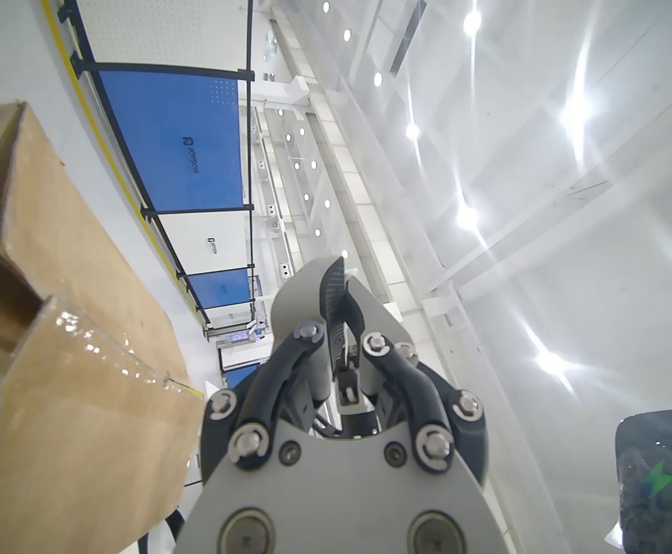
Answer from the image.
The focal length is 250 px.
Which is nearer in depth, the spot at x=192, y=132 or the spot at x=181, y=222? Reply in plain English.
Of the two, the spot at x=192, y=132 and the spot at x=181, y=222, the one nearest the camera is the spot at x=192, y=132.
How far is the spot at x=124, y=136 from where the picture was taken (feet)? Reply in plain English.
The estimated depth of the spot at x=124, y=136 from the camera is 6.2 ft.
closer to camera: the spot at x=230, y=133 or the spot at x=180, y=43? Reply in plain English.
For the spot at x=230, y=133 versus the spot at x=180, y=43, closer to the camera is the spot at x=180, y=43.
